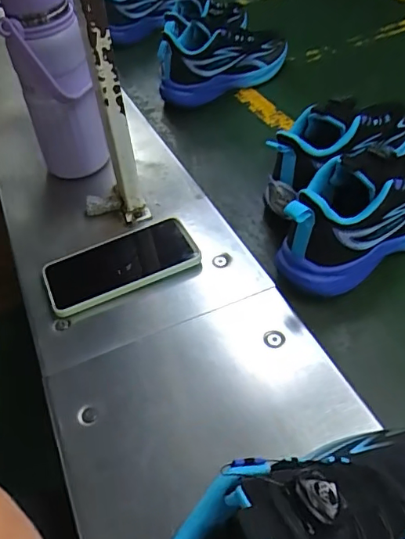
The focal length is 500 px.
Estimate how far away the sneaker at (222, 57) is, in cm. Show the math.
Opposite edges: (157, 54), (287, 54)
Real size across the line of sight ≈ 19.7 cm
Size in pixels = 287 - 157 = 130 px
Distance = focal length · real size / size in pixels = 500 · 19.7 / 130 = 75.8 cm
